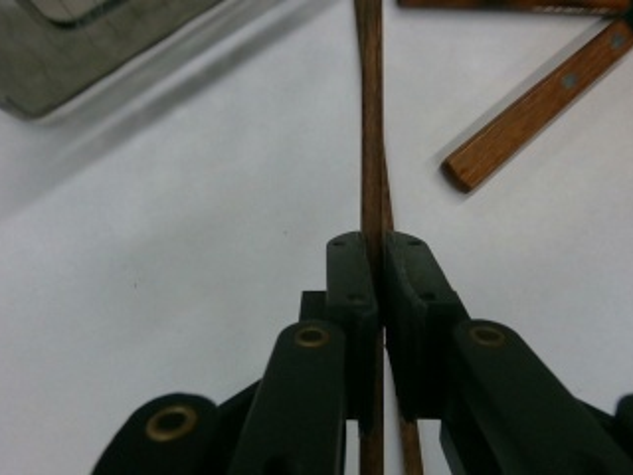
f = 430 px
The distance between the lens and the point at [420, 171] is 17.2 cm.
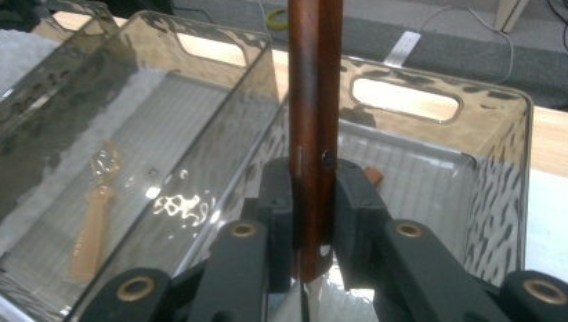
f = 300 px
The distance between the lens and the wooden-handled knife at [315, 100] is 7.9 cm.
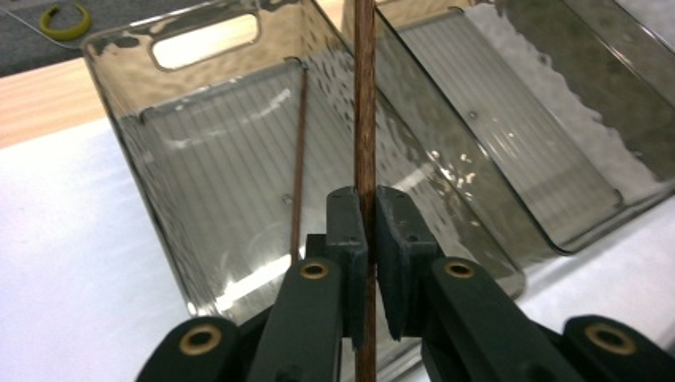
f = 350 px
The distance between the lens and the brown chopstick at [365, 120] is 9.1 cm.
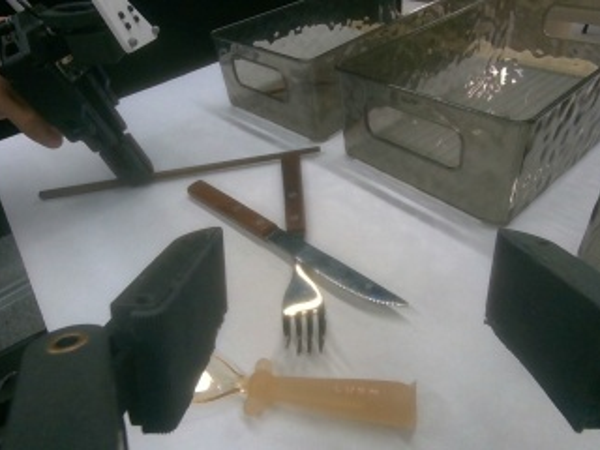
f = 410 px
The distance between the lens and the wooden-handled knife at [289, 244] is 26.8 cm.
